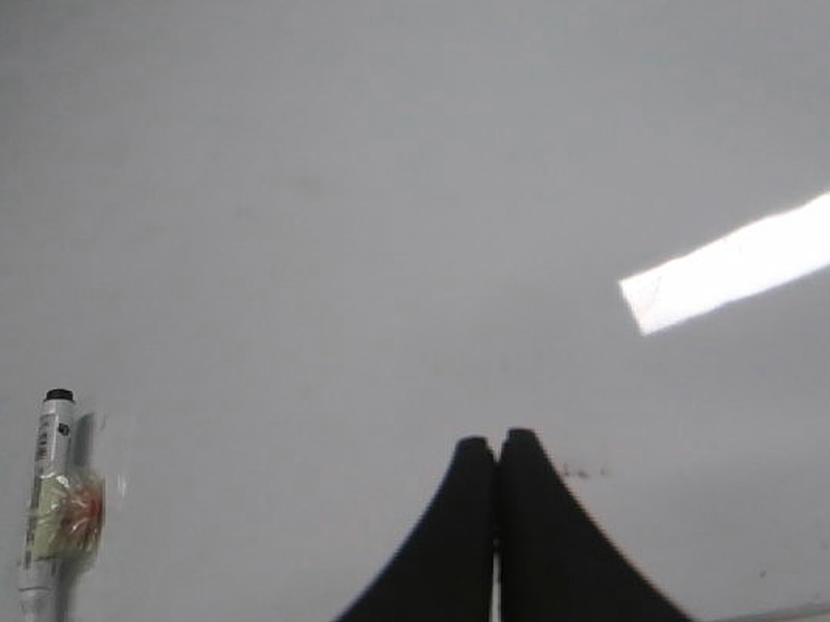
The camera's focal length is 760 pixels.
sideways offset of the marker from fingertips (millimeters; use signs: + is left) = 234
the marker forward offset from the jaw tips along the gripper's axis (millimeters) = 217
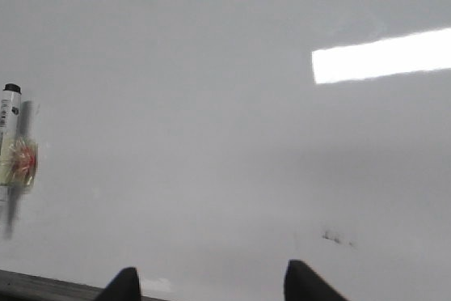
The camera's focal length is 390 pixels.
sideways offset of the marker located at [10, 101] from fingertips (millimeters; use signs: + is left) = 183
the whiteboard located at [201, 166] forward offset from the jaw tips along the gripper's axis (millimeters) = 188
